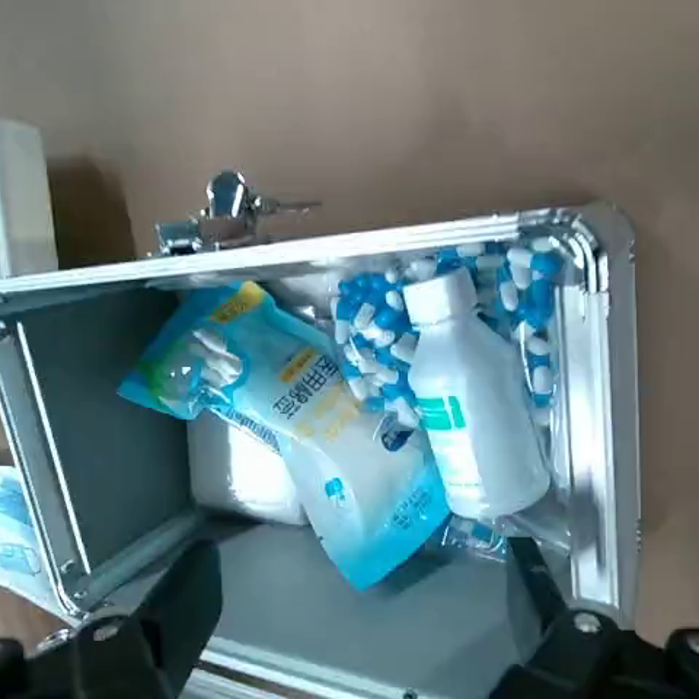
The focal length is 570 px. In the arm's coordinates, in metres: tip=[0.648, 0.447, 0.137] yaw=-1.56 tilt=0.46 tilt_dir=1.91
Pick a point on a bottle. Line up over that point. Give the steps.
Bottle: pixel (465, 374)
Spot straight below the gripper: (460, 443)
Offset right in the picture ≈ 0.000 m
Offset up in the picture ≈ 0.028 m
Picture right, in the arm's axes = (cos(yaw), sin(yaw)) = (cos(-1.56), sin(-1.56)) = (0.011, -1.000)
Picture up, in the arm's axes = (-sin(yaw), cos(yaw)) = (1.000, 0.011)
Move = offset right * picture right + offset up * picture up = 0.000 * (0.011, -1.000) + 0.028 * (1.000, 0.011) = (0.028, 0.000) m
Goal = tip + move = (0.648, 0.447) + (0.028, 0.000) = (0.676, 0.447) m
Distance to move = sqrt(0.028^2 + 0.000^2) = 0.028 m
Lined up before the move (within 0.02 m)? 0.028 >= 0.02, so no
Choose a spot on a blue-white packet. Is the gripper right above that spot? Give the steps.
Blue-white packet: pixel (232, 356)
Spot straight below the gripper: (460, 443)
Offset right in the picture ≈ -0.114 m
Offset up in the picture ≈ 0.023 m
Picture right, in the arm's axes = (cos(yaw), sin(yaw)) = (cos(-1.56), sin(-1.56)) = (0.011, -1.000)
Picture up, in the arm's axes = (-sin(yaw), cos(yaw)) = (1.000, 0.011)
Move = offset right * picture right + offset up * picture up = -0.114 * (0.011, -1.000) + 0.023 * (1.000, 0.011) = (0.022, 0.114) m
Goal = tip + move = (0.648, 0.447) + (0.022, 0.114) = (0.670, 0.561) m
Distance to move = sqrt(0.022^2 + 0.114^2) = 0.116 m
Lined up (within 0.02 m)? 0.116 >= 0.02, so no
